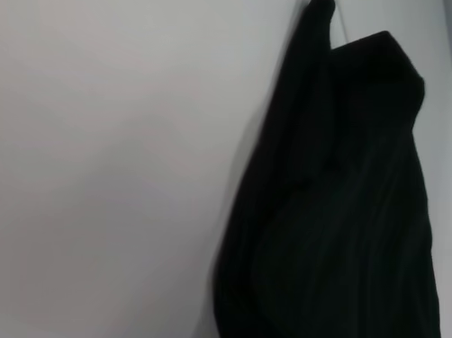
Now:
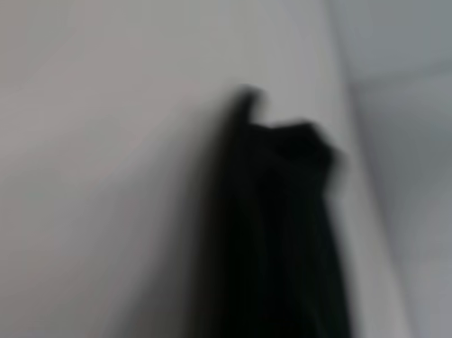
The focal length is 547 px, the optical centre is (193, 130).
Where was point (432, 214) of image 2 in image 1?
out of view
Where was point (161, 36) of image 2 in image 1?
out of view
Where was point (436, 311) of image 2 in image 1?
out of view
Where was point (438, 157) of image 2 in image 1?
out of view
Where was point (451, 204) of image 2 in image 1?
out of view
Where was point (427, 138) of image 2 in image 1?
out of view
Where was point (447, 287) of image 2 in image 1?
out of view
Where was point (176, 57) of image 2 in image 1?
out of view
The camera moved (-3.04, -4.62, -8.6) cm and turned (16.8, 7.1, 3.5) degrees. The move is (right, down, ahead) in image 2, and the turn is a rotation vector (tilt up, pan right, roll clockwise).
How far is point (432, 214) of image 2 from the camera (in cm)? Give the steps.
In image 1: out of view, so can't triangulate
Estimated depth ≈ 102.8 cm
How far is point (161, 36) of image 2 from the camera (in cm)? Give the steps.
In image 1: out of view, so can't triangulate
Estimated depth ≈ 27.3 cm
